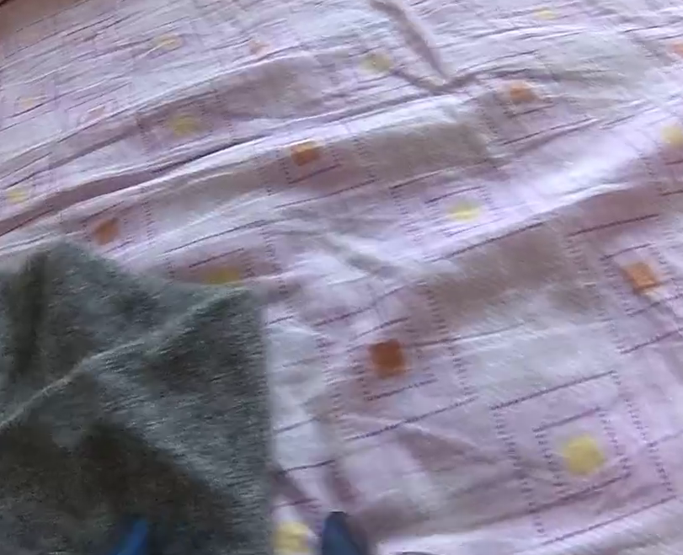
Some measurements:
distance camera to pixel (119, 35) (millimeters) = 312
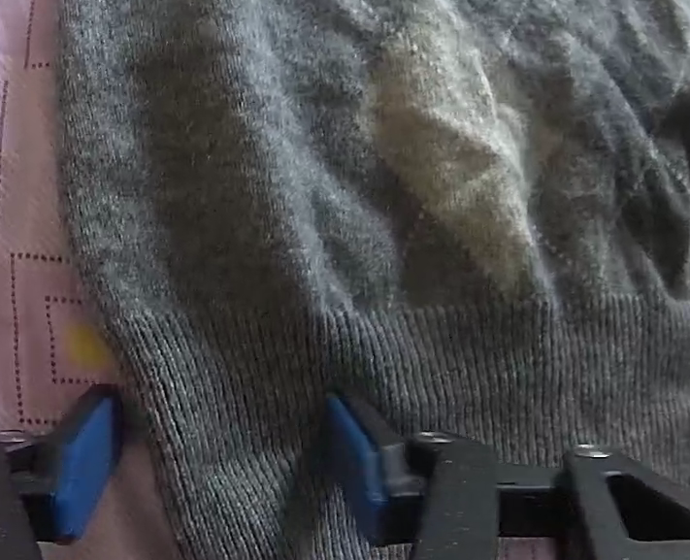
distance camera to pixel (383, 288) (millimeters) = 168
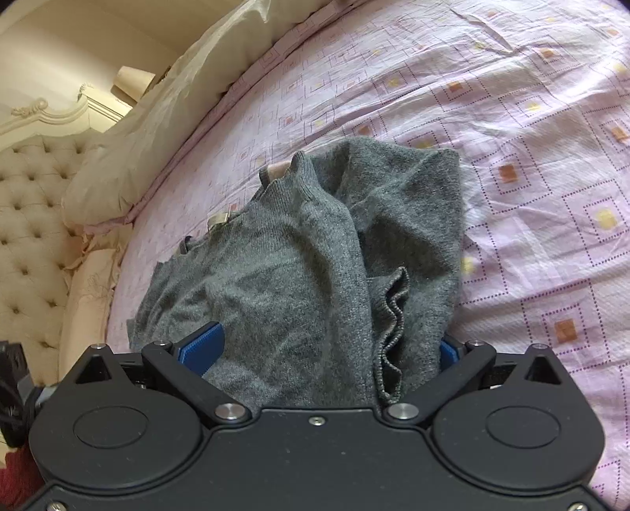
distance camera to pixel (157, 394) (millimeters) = 57
